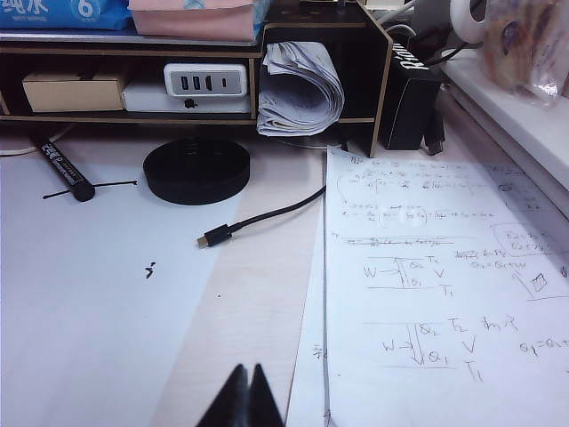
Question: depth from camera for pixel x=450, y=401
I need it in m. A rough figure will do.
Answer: around 0.22 m

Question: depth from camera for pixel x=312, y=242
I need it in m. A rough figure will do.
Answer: around 0.32 m

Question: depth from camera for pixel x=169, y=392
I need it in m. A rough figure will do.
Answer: around 0.22 m

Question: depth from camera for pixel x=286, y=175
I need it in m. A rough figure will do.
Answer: around 0.41 m

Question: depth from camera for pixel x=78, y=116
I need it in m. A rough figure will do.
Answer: around 0.41 m

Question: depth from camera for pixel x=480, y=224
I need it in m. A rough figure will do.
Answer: around 0.35 m

